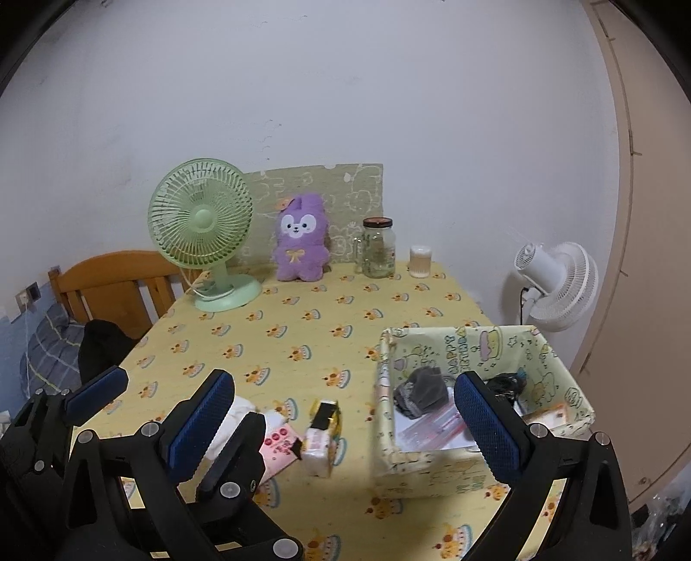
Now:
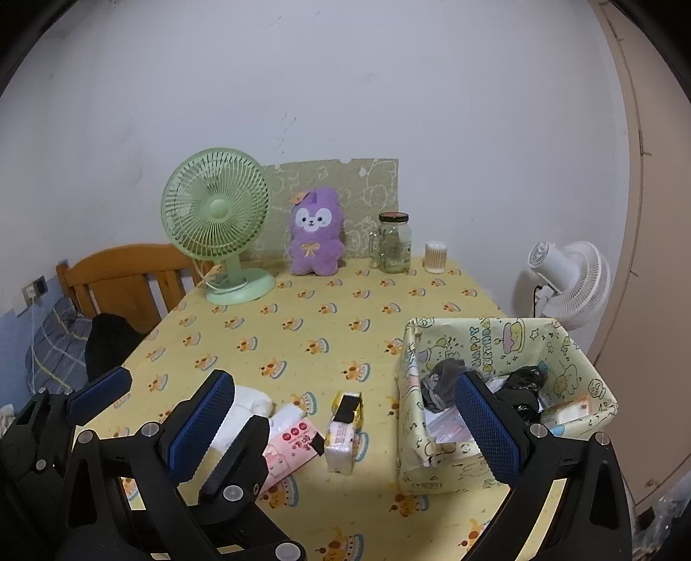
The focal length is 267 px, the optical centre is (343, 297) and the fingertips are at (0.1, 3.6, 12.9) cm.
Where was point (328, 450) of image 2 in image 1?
[304, 455]
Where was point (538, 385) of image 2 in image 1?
[515, 392]
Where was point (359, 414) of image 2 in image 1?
[336, 421]
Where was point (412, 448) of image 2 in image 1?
[379, 456]
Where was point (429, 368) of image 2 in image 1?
[406, 375]
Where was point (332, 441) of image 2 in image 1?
[308, 447]
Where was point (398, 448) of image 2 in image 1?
[373, 454]
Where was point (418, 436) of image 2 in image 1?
[384, 446]
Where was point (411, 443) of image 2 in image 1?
[378, 451]
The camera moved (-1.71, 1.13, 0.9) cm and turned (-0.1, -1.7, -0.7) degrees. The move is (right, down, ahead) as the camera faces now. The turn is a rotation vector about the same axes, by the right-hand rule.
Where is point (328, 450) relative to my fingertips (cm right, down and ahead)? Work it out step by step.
Same point in image 1: (304, 455)
Lens distortion: too large to triangulate
Depth ~ 19.9 cm
Right of the camera ~ -1.3 cm
Down from the camera ~ 12.9 cm
From the fingertips = (right, down, depth) - fingertips = (-1.3, 12.9, 19.9) - (0.1, 3.6, 12.9) = (-1.4, 9.3, 7.0) cm
Would the fingertips close on that exact spot? no
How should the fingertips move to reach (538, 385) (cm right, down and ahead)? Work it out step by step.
Same point in image 1: (515, 392)
Lens distortion: too large to triangulate
Depth ~ 23.2 cm
Right of the camera ~ 22.2 cm
Down from the camera ~ 10.1 cm
From the fingertips = (right, down, depth) - fingertips = (22.2, 10.1, 23.2) - (0.1, 3.6, 12.9) = (22.1, 6.5, 10.3) cm
Would the fingertips close on that exact spot? no
